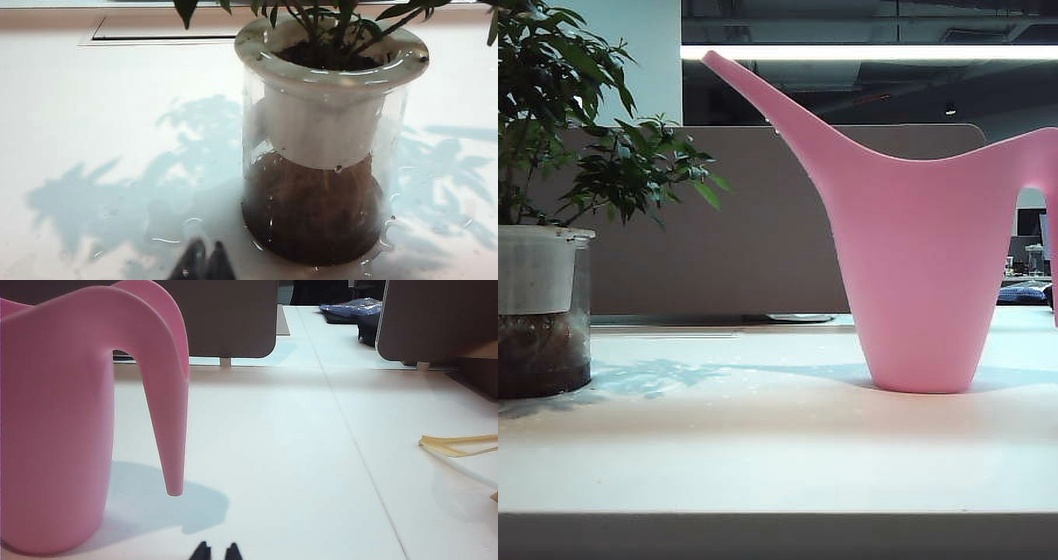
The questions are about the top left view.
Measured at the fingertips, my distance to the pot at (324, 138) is 16 cm.
